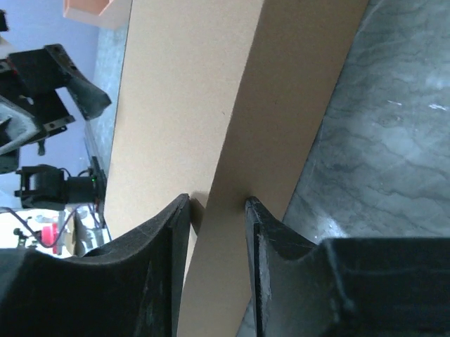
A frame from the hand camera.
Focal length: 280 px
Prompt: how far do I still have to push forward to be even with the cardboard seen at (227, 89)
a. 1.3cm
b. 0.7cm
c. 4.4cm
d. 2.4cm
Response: d.

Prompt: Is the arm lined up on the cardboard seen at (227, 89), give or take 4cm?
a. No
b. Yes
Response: a.

